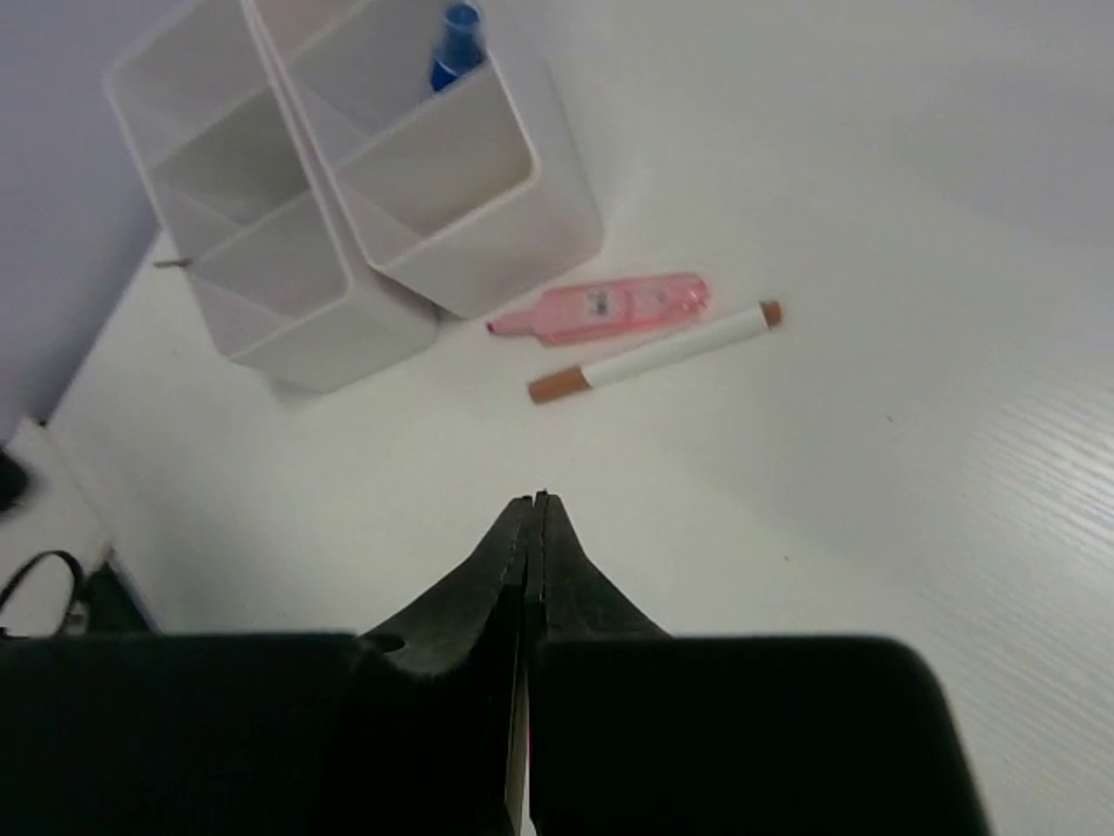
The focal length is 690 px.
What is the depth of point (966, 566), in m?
0.246
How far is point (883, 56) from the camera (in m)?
0.305
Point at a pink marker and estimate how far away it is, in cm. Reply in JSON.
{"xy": [648, 303], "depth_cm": 32.0}
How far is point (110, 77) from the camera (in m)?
0.346
